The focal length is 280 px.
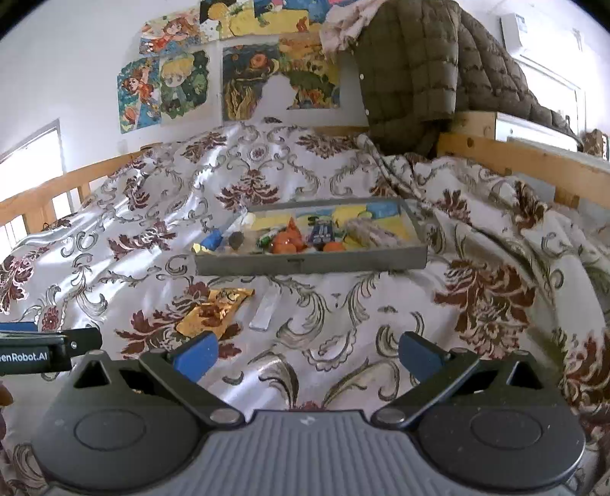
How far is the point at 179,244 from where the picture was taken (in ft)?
1.664

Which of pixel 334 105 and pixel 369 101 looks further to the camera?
pixel 334 105

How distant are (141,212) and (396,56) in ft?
2.869

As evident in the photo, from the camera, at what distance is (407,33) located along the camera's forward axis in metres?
0.602

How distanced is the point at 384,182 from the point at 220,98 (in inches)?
34.78

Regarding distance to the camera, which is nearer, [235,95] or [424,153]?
[424,153]

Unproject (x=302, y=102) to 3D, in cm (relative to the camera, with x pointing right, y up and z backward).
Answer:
(-2.8, 71.5, -109.6)

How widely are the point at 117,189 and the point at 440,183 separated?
85.2 centimetres

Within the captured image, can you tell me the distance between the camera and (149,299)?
34.4 cm

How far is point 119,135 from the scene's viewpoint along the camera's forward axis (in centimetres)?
107.1

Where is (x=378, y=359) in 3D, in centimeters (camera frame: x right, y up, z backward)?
(6.2, -8.4, -23.6)

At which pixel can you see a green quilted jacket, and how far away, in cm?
(419,68), 61.4 cm

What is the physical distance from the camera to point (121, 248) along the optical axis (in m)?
0.466

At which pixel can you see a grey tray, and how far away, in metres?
(308,263), 0.387 metres

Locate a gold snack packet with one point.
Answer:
(214,310)

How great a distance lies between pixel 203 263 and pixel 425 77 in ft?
2.409

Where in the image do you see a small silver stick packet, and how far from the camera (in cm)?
[264,310], 33.7 cm

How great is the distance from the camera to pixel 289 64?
101.1cm

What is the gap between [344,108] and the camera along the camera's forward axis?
43.95 inches

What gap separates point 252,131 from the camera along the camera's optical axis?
2.701 feet

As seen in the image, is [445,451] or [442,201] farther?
[442,201]
